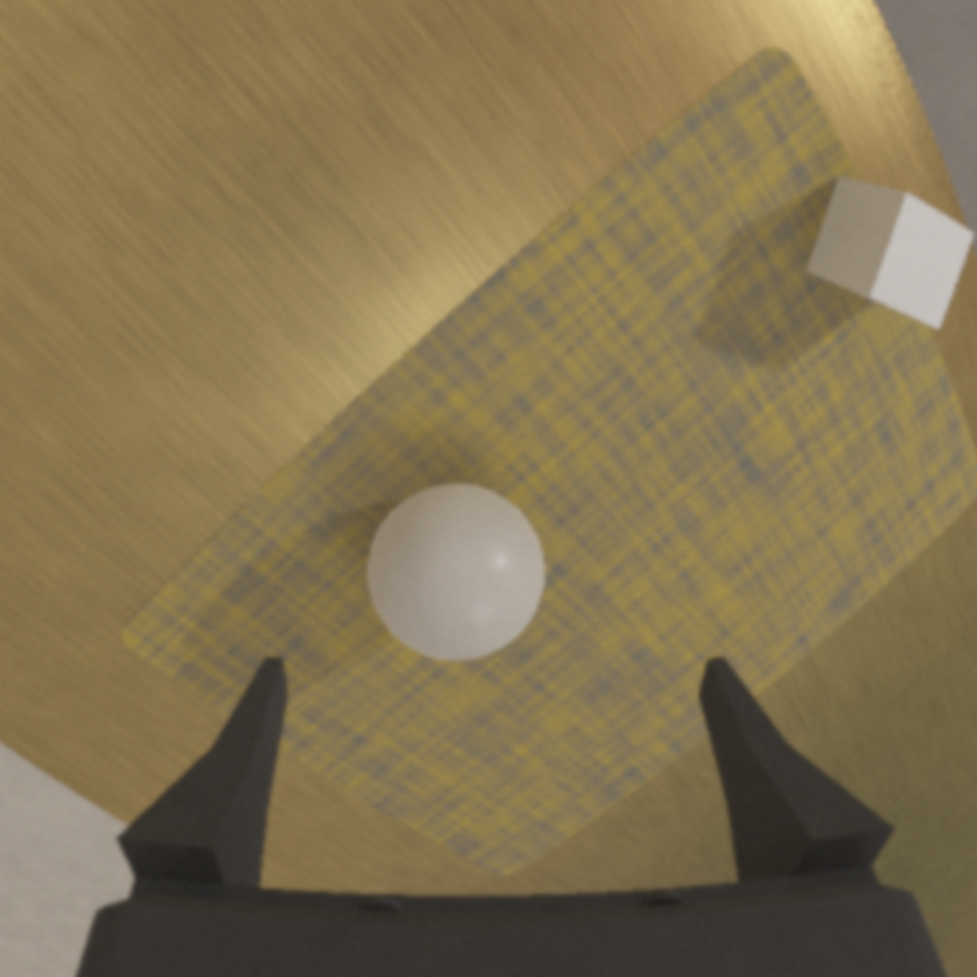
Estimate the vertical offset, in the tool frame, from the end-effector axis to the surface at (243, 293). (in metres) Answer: Looks like 0.024 m up.
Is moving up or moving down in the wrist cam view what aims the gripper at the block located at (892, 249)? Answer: Up.
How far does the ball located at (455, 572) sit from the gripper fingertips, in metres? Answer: About 0.130 m.
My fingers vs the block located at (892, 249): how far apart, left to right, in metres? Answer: 0.160 m to the right to line up with the block located at (892, 249).
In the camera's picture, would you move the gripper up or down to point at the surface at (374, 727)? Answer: I'd say down.
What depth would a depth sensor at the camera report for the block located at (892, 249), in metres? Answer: 0.260 m, roughly.
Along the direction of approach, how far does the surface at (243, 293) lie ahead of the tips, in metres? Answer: Estimated 0.168 m.
